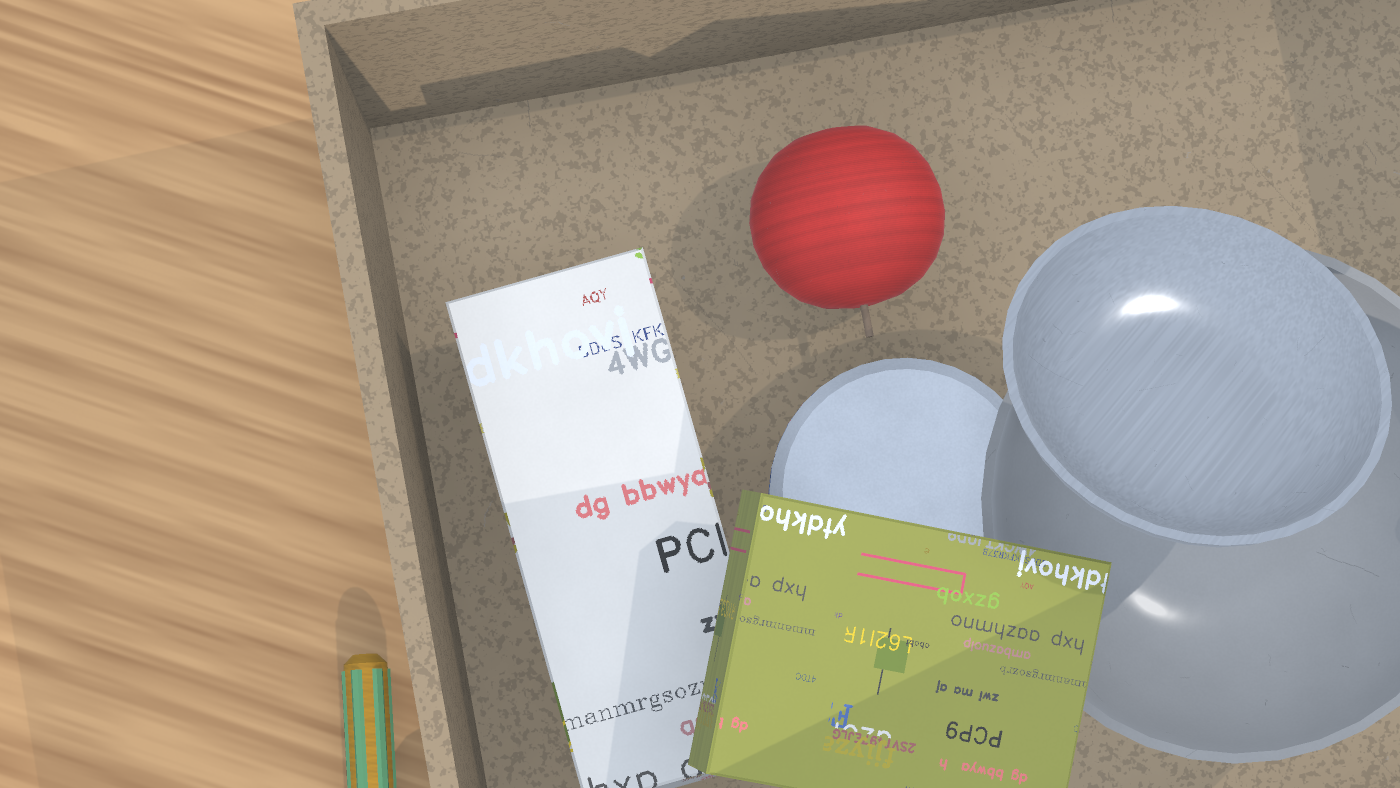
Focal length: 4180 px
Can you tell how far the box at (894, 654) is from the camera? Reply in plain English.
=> Depth: 120 centimetres.
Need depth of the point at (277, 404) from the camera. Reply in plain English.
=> Approximately 134 centimetres.
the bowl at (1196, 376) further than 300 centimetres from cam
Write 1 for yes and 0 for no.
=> 0
